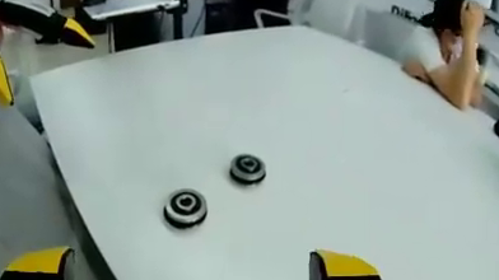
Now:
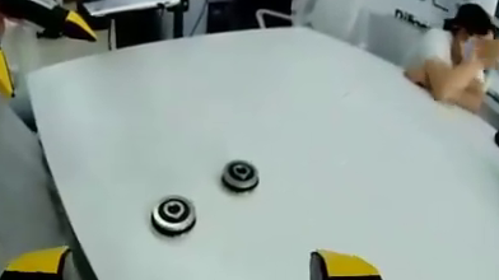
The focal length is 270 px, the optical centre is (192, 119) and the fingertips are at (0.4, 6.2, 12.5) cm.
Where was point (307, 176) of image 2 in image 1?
[311, 169]
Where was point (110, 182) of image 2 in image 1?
[120, 179]
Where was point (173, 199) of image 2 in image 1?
[185, 192]
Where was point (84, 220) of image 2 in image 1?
[96, 217]
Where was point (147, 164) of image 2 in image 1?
[155, 161]
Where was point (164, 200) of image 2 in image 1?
[176, 193]
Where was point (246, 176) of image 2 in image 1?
[253, 168]
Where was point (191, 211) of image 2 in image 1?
[202, 204]
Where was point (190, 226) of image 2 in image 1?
[201, 218]
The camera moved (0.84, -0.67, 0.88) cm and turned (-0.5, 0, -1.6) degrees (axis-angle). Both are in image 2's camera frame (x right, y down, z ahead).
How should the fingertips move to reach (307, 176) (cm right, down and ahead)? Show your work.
Same point in image 1: (311, 169)
Lens distortion: too large to triangulate
Depth by eye ≈ 32.5 cm
Right of the camera ≈ 15.1 cm
Down from the camera ≈ 7.4 cm
From the fingertips = (right, down, depth) − fingertips = (15.1, 7.4, 32.5) − (0.4, 6.2, 12.5) = (14.7, 1.2, 20.0) cm
Between the fingers? no
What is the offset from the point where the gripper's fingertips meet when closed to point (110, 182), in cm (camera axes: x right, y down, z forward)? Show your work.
Same point in image 1: (120, 179)
Lens distortion: small
Corrected for the turn = (120, 179) rotated by (0.5, 0, 1.6) degrees = (119, 175)
Disparity in x = 119 − 110 = 9 px, too small to triangulate
Depth by eye ≈ 29.7 cm
Right of the camera ≈ -9.5 cm
Down from the camera ≈ 7.3 cm
From the fingertips = (right, down, depth) − fingertips = (-9.5, 7.3, 29.7) − (0.4, 6.2, 12.5) = (-9.9, 1.1, 17.2) cm
Between the fingers? no
